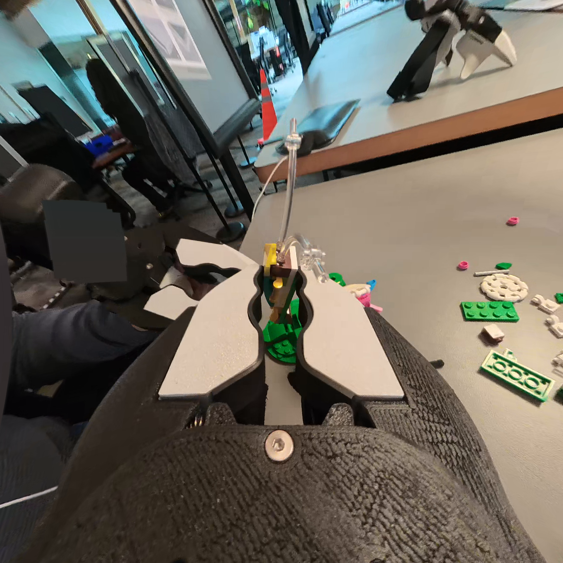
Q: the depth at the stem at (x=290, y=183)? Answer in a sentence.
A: The camera sees the stem at (x=290, y=183) at a depth of 12.3cm.
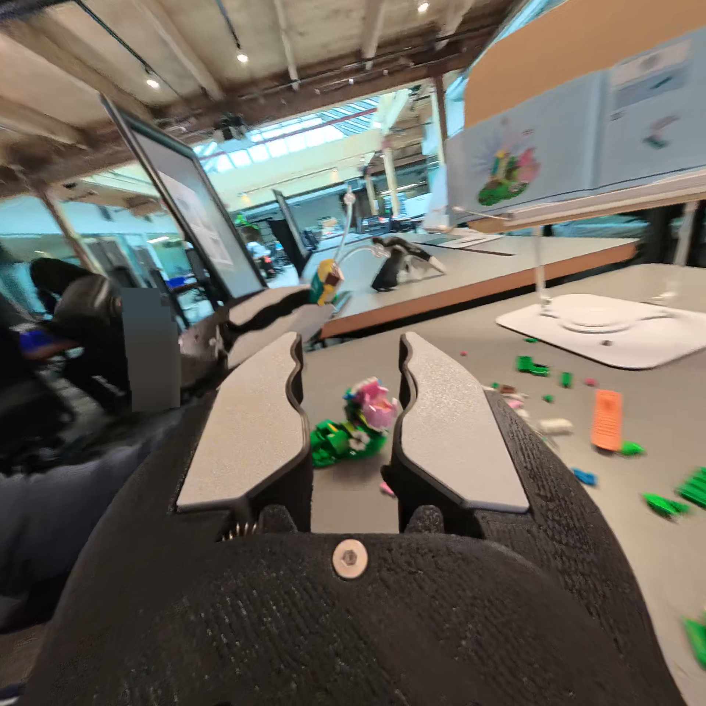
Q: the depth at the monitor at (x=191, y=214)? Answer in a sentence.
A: The camera sees the monitor at (x=191, y=214) at a depth of 45.5cm.
